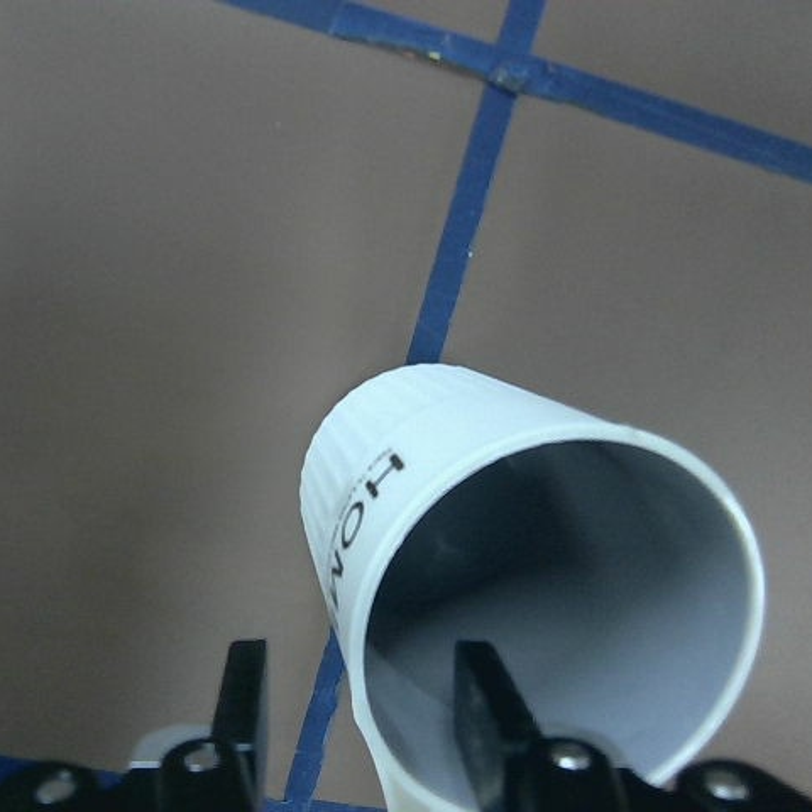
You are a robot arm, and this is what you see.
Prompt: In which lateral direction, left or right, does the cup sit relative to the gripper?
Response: right

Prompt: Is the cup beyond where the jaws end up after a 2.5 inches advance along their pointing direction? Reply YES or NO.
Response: YES.

